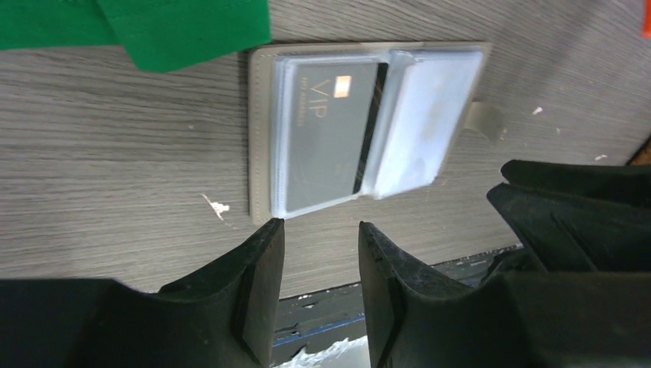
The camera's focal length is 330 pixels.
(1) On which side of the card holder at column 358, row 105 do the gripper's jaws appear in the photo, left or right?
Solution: left
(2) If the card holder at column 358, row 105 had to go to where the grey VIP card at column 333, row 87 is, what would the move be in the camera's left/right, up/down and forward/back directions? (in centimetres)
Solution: left by 1.3 centimeters / up by 0.5 centimeters / back by 1.4 centimeters
